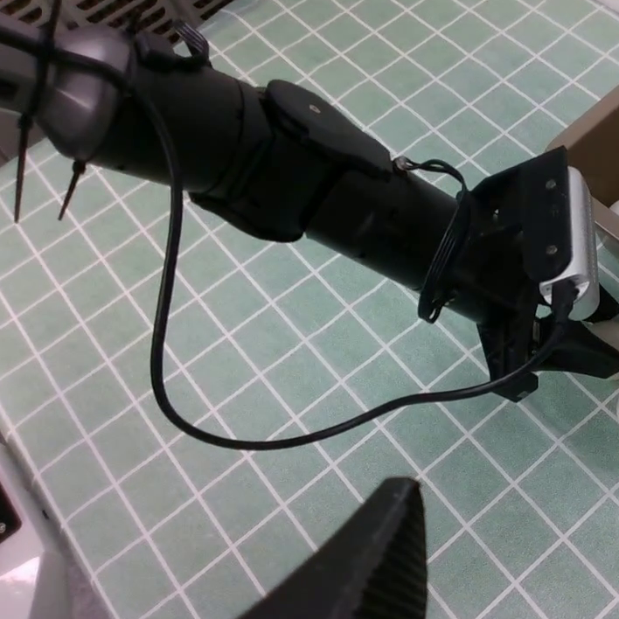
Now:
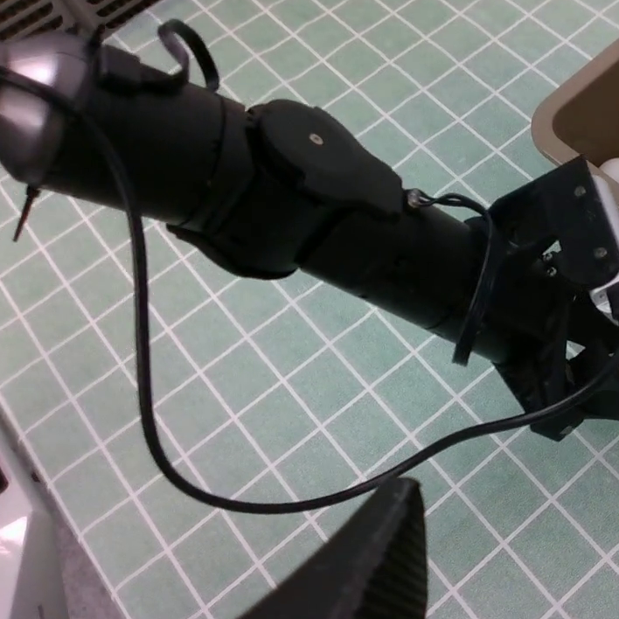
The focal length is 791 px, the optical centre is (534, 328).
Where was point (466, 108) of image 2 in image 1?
[475, 148]
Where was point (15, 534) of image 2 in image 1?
[27, 574]
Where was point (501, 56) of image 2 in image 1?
[509, 96]
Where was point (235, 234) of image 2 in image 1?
moved
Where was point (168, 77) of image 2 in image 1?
moved
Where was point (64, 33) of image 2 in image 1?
moved
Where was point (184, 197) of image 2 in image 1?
moved
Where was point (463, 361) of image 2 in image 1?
moved
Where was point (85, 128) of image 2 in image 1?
moved
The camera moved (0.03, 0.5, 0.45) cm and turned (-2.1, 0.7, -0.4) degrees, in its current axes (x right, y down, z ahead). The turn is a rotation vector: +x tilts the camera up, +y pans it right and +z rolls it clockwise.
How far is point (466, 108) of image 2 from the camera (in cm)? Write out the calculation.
Same point in image 1: (475, 148)
Lens distortion: small
Corrected for the turn = (475, 148) rotated by (2.1, -0.7, 0.4) degrees = (466, 117)
Parallax in y = 117 - 108 = 9 px, too small to triangulate
Estimated depth ≈ 67.2 cm
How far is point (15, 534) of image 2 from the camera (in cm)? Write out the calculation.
Same point in image 1: (27, 574)
Lens distortion: small
Corrected for the turn = (27, 574) rotated by (2.1, -0.7, 0.4) degrees = (17, 541)
Parallax in y = 541 - 534 = 7 px, too small to triangulate
Estimated depth ≈ 49.8 cm
